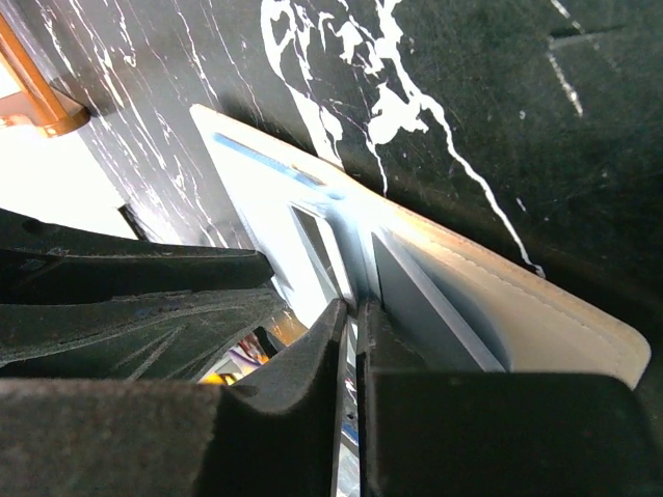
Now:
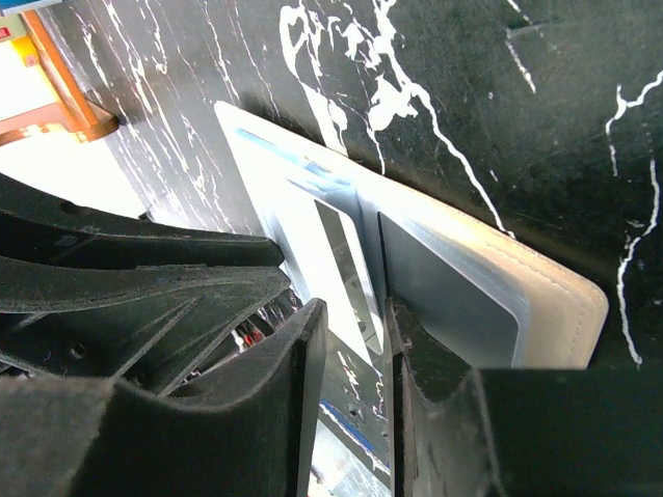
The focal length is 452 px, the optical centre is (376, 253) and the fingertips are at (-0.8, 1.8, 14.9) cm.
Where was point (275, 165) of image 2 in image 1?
[260, 174]
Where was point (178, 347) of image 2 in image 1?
[164, 375]
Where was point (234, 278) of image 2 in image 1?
[222, 304]
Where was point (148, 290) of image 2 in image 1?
[126, 325]
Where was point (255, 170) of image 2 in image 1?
[236, 179]
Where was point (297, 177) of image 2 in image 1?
[286, 192]
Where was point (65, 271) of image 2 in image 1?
[30, 309]
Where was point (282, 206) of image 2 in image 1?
[269, 218]
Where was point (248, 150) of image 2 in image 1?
[229, 157]
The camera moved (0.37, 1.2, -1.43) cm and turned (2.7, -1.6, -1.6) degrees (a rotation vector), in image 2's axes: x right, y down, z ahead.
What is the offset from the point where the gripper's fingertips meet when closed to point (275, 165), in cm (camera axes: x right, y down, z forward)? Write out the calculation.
In image 1: (260, 174)
Lens distortion: small
Without the rotation = (260, 174) rotated by (-2.7, 1.6, 1.6) degrees = (276, 193)
Parallax in y = 193 - 165 = 28 px
Pixels from centre = 193 - 253 = -60 px
Depth = (focal length · move down - pixels from centre · move ahead) / parallax = (452 · 1.2 - (-60) · (-1.43)) / 28 = (542.4 - 85.8) / 28 = 456.6 / 28 = 16.3 cm
Right of the camera = (x - centre x) · depth / focal length = (275 - 376) · 16.3 / 452 = -3.6 cm
Down from the camera = (y - centre y) · depth / focal length = (165 - 253) · 16.3 / 452 = -3.2 cm
From the fingertips = (right, down, depth) - fingertips = (-3.6, -3.2, 16.3) - (-0.8, 1.8, 14.9) = (-2.8, -5.0, 1.4) cm
Between the fingers? no
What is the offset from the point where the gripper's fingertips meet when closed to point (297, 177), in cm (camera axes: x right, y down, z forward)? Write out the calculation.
In image 1: (286, 192)
Lens distortion: small
Without the rotation = (286, 192) rotated by (-2.7, 1.6, 1.6) degrees = (301, 212)
Parallax in y = 212 - 177 = 35 px
Pixels from centre = 212 - 253 = -41 px
Depth = (focal length · move down - pixels from centre · move ahead) / parallax = (452 · 1.2 - (-41) · (-1.43)) / 35 = (542.4 - 58.63) / 35 = 483.77 / 35 = 13.8 cm
Right of the camera = (x - centre x) · depth / focal length = (297 - 376) · 13.8 / 452 = -2.4 cm
Down from the camera = (y - centre y) · depth / focal length = (177 - 253) · 13.8 / 452 = -2.3 cm
From the fingertips = (right, down, depth) - fingertips = (-2.4, -2.3, 13.8) - (-0.8, 1.8, 14.9) = (-1.6, -4.1, -1.1) cm
Between the fingers? no
